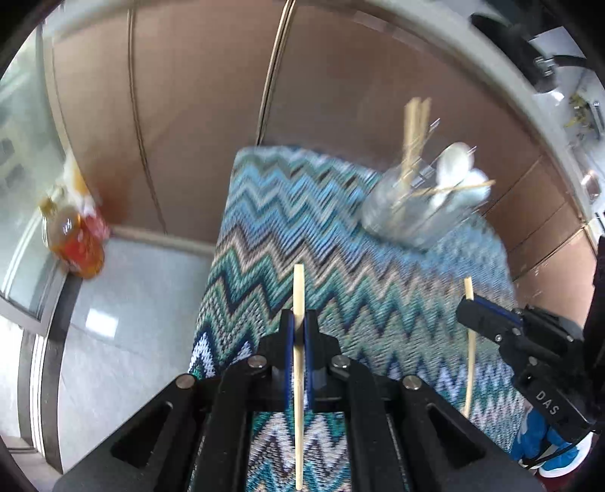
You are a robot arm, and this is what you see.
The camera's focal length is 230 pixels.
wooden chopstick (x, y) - 299,288
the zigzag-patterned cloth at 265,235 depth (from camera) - 27.6 cm
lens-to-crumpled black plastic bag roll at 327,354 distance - crumpled black plastic bag roll not visible
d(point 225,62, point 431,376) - 52.9 cm
